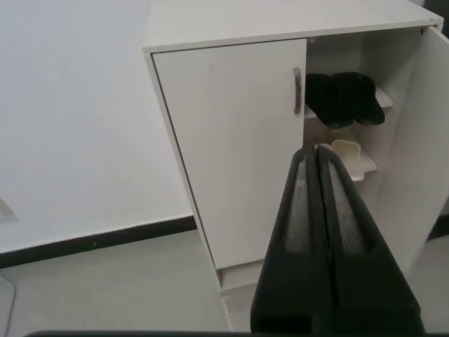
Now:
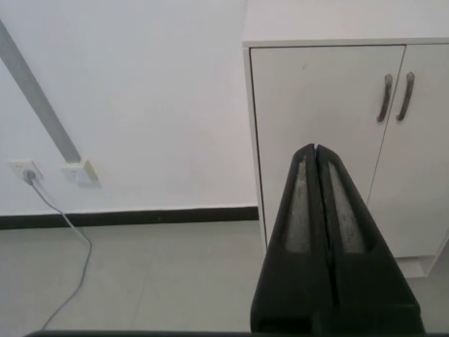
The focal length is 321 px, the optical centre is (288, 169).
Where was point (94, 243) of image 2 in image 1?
[19, 284]
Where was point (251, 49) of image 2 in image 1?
[152, 54]
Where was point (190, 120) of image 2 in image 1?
[111, 136]
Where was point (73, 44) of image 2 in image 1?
out of view
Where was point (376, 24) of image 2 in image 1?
[278, 21]
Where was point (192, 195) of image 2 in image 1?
[127, 214]
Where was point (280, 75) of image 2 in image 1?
[188, 78]
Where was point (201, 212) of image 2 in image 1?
[140, 230]
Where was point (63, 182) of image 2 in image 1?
out of view
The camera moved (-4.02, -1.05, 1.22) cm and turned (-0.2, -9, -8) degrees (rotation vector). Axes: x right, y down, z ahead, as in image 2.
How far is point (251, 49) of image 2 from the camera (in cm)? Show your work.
Same point in image 1: (152, 54)
Lens distortion: small
Without the rotation = (152, 54) rotated by (0.2, 9, 8) degrees = (224, 45)
Shift in x = 224 - 251 = -27 px
Pixels from centre = 224 - 288 = -64 px
Depth = (focal length * move right - pixels from centre * move ahead) / shift = (321 * (-4.02) - (-64) * 1.22) / (-27) = (-1290.42 - (-78.08)) / (-27) = -1212.34 / (-27) = 44.9 cm
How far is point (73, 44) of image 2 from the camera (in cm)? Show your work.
Same point in image 1: out of view, so can't triangulate
Depth by eye ≈ 71.3 cm
